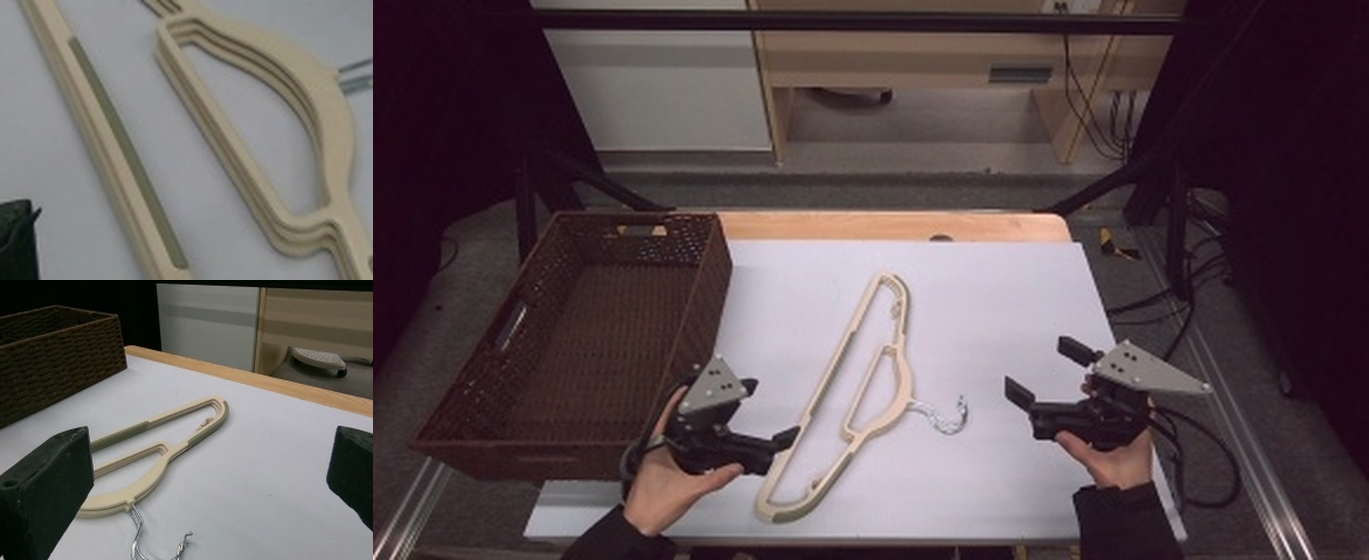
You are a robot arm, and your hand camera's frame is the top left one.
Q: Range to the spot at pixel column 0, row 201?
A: It's about 9.7 inches away.
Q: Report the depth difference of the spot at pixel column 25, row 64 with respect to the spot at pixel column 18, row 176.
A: The spot at pixel column 25, row 64 is 2.0 inches farther back.
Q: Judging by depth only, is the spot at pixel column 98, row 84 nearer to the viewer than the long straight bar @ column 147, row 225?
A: Nope
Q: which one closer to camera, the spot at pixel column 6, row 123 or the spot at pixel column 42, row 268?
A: I'd say the spot at pixel column 42, row 268.
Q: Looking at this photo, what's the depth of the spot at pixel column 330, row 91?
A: 11.3 inches or so.
